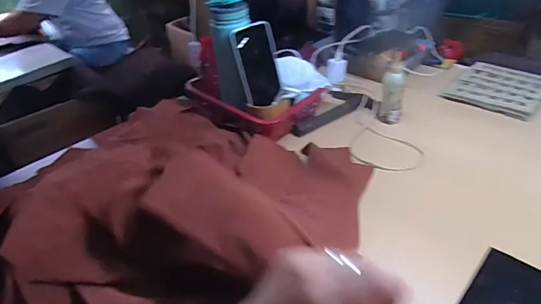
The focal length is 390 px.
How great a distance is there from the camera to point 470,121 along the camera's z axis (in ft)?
2.51

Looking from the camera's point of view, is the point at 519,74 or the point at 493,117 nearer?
the point at 493,117

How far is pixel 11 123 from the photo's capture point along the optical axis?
1182 millimetres

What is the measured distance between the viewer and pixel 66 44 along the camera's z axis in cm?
171.4

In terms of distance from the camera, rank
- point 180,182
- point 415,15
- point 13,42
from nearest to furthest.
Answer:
point 180,182 < point 415,15 < point 13,42

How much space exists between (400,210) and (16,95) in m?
1.27

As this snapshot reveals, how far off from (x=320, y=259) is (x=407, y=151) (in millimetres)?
476

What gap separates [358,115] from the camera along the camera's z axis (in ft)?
2.62

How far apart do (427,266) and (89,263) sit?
43.3cm

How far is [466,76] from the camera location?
0.87 meters

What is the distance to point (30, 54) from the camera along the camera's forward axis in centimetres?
154.2

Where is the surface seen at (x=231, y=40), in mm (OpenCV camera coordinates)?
(-70, -199, 703)

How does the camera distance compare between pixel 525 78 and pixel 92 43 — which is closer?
pixel 525 78

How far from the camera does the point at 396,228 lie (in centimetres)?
58.3

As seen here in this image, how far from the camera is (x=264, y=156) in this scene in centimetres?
68.5

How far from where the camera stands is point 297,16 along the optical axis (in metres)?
2.20

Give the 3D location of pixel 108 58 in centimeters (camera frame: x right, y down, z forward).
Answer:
(-74.1, -43.0, 179.4)

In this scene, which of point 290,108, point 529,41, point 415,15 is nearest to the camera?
point 290,108

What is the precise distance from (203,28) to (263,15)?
1.47m

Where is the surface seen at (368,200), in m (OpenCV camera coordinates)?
(0.156, 0.078, 0.626)

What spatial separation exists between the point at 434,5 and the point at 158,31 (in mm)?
1510

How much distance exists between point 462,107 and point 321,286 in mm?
654

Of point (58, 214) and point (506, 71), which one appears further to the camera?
point (506, 71)
